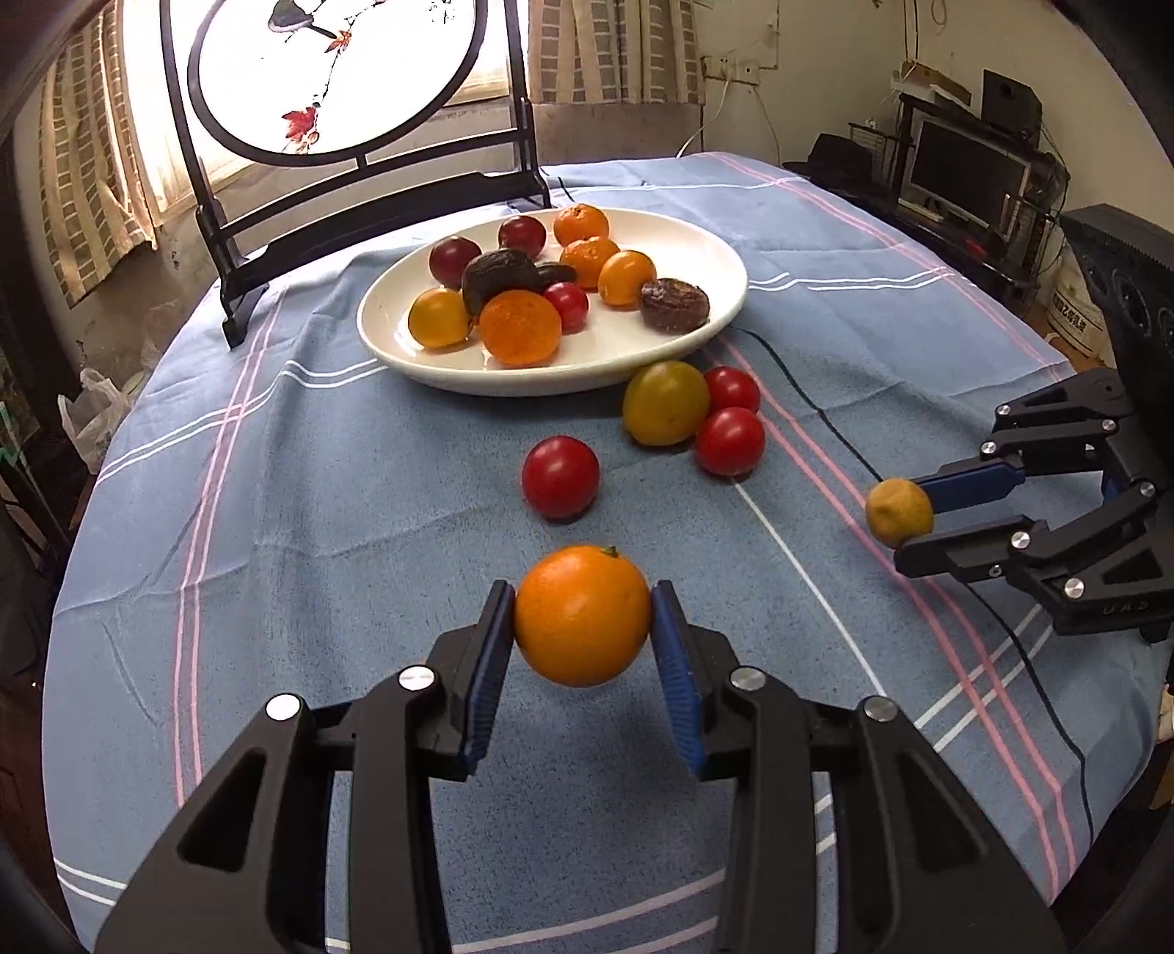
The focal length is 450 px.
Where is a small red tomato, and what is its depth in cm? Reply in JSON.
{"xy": [731, 442], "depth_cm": 17.8}
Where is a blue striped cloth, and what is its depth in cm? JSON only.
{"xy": [295, 511], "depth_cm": 18.6}
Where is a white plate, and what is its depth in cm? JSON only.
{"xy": [719, 266], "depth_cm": 27.5}
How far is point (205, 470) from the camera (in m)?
0.213
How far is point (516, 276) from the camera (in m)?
0.224
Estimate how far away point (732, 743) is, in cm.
6.5
